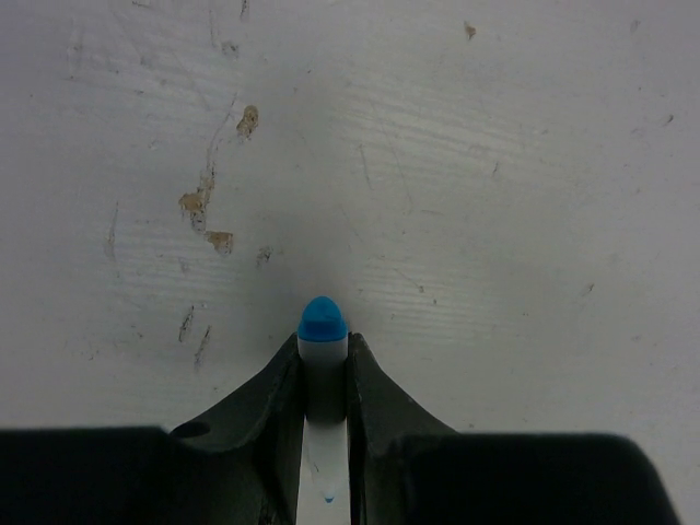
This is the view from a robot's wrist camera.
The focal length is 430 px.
| the white pen barrel located at x=325, y=465 vs pixel x=248, y=117 nearer | Pixel x=248, y=117 |
| pixel x=51, y=359 depth estimate | 143mm |
| shallower of pixel x=98, y=91 and pixel x=328, y=490 | Pixel x=98, y=91 |
| nearest pick (pixel x=222, y=55, pixel x=216, y=314) | Pixel x=222, y=55 |
